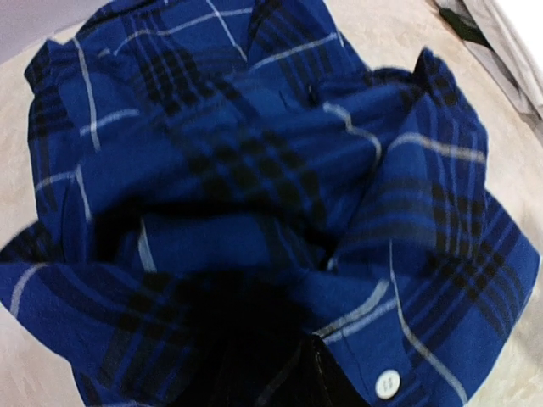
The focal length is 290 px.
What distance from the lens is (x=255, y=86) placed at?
148mm

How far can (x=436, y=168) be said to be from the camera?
0.327ft

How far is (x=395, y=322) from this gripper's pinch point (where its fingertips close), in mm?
52

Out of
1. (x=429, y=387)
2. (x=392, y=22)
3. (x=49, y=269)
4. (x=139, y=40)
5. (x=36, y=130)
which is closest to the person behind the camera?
(x=49, y=269)

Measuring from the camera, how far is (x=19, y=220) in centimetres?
15.0

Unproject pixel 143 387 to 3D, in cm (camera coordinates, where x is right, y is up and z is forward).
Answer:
(-4.1, -6.1, 7.4)

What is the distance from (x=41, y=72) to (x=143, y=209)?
0.182 m

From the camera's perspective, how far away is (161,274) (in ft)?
0.254

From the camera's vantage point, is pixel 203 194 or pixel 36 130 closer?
pixel 203 194

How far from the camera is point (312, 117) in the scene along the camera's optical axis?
111mm

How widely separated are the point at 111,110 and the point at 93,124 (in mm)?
13

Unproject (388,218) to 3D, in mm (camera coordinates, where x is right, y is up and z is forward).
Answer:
(40, -7, 93)

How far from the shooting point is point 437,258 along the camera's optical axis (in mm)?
137

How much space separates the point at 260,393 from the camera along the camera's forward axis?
0.272ft

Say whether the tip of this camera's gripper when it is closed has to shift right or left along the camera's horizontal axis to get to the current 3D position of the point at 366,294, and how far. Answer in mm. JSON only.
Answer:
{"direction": "right", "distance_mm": 34}

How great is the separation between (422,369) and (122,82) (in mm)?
241

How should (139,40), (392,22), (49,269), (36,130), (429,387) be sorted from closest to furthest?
(49,269) < (429,387) < (36,130) < (139,40) < (392,22)

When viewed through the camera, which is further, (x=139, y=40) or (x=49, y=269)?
(x=139, y=40)

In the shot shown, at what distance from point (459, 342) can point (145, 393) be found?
14.0 cm

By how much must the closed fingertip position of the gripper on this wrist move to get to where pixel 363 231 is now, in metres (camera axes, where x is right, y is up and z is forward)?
(0.032, 0.042, 0.003)

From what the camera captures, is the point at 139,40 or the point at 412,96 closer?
the point at 412,96

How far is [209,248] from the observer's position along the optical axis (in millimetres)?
83

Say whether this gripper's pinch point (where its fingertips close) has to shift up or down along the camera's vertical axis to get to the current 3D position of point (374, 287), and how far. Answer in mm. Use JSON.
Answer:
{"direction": "up", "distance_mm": 20}

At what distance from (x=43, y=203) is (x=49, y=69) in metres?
0.103

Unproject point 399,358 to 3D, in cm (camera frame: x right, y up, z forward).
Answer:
(5.6, -6.9, 10.3)

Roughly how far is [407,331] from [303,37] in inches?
7.28

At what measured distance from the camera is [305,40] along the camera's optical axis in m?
0.170
